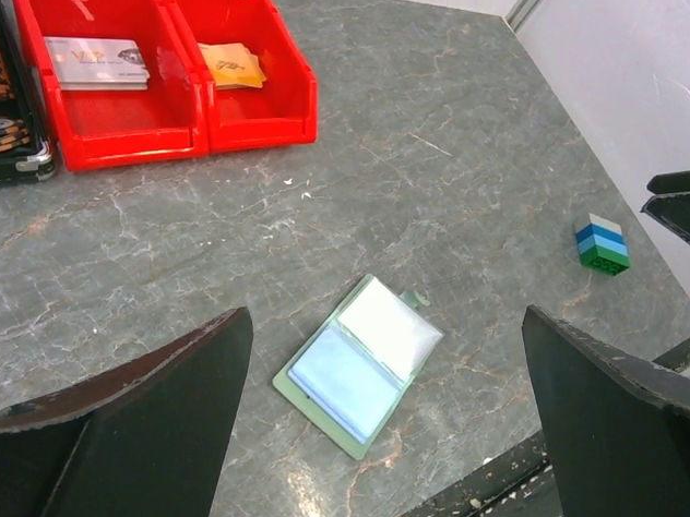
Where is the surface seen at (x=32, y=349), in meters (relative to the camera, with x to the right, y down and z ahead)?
(-0.228, 0.067, 0.370)

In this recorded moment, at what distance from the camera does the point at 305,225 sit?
511 millimetres

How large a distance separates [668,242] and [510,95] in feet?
1.219

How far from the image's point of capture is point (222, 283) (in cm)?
44.7

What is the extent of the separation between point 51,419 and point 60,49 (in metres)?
0.524

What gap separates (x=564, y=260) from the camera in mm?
643

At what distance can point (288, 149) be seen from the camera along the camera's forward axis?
1.809ft

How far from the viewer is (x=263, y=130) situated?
0.498 m

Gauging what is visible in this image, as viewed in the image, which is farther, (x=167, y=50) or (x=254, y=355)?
(x=167, y=50)

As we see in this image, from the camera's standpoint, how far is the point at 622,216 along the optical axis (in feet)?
2.503

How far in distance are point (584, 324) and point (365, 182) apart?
34.4 cm

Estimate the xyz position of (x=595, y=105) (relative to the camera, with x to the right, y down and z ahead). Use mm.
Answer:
(462, -283, 825)

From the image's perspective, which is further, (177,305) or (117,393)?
(177,305)

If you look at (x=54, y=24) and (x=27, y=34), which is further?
(x=54, y=24)

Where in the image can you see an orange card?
(232,65)

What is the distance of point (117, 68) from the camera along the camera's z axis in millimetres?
498

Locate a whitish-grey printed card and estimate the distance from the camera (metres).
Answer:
(95,61), 0.492 metres

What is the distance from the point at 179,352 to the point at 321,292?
14.69 inches

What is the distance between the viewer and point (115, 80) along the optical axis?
491 millimetres
